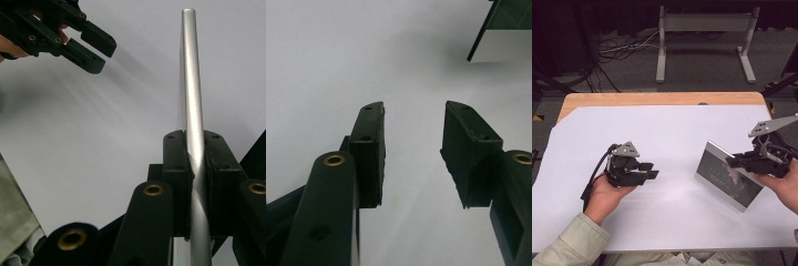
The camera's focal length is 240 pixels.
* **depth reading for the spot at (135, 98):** 340mm
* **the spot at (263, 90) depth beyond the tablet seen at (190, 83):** 189mm
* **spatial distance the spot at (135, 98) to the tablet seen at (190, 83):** 239mm
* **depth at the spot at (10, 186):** 373mm
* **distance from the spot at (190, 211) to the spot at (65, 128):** 295mm
